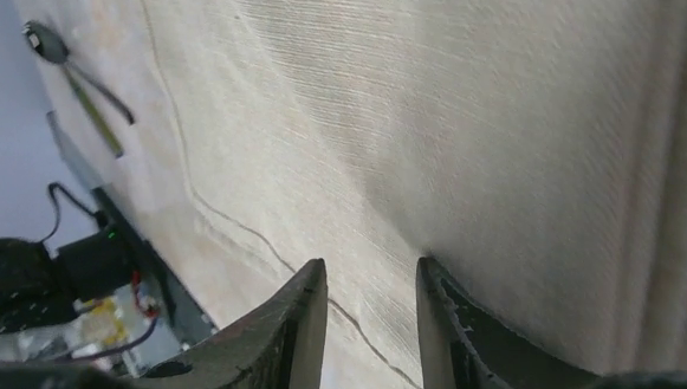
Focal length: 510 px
Operator: Can you tell me which is farther away, point <26, 8> or point <561, 190>?
Robot: point <26, 8>
Operator: Give me the depth of point <1, 49>.
Robot: approximately 0.673 metres
Operator: Depth estimate for point <285, 143>, please.
Robot: approximately 0.194 metres
Operator: I'd like to know which is nearer the camera: point <174, 154> or point <478, 308>.
Robot: point <478, 308>
